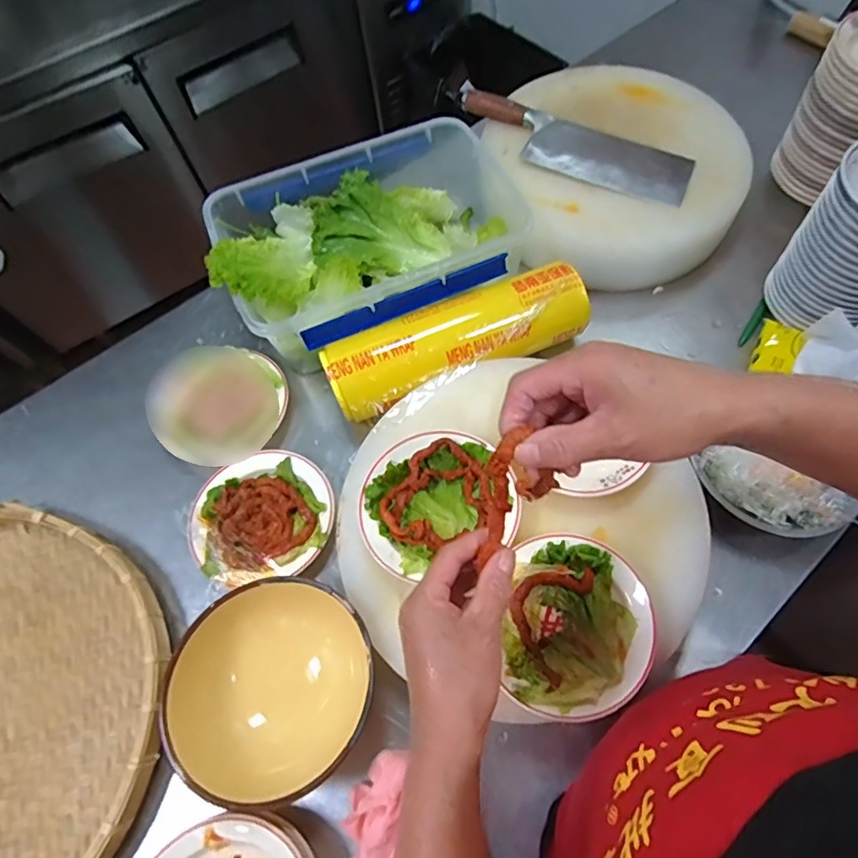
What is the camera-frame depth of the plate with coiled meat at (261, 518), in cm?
61.0
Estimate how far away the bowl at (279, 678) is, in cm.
50.8
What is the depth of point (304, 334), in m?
0.656
